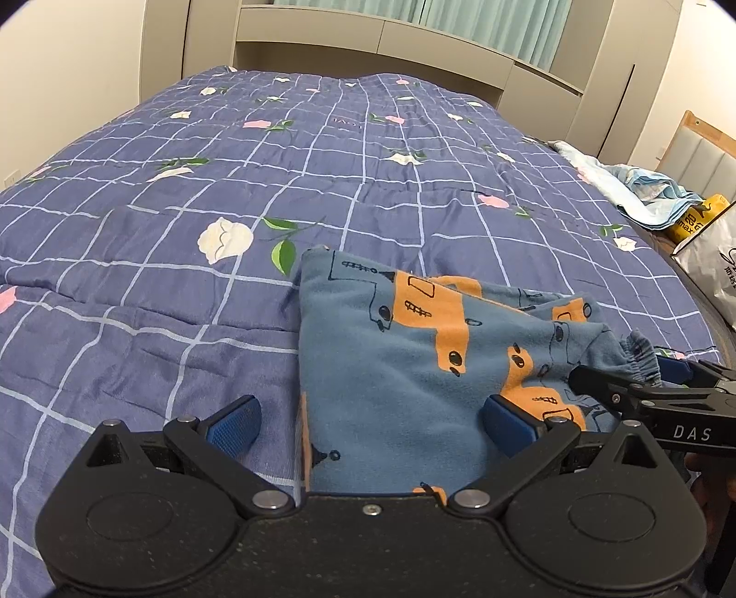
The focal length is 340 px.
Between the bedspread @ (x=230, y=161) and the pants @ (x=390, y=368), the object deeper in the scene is the bedspread.
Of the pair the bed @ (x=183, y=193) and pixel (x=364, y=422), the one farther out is the bed @ (x=183, y=193).
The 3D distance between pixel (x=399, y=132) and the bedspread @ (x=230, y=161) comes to 32.1 centimetres.
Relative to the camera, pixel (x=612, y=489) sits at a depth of 5.3 centimetres.
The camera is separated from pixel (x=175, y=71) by 116.2 centimetres.
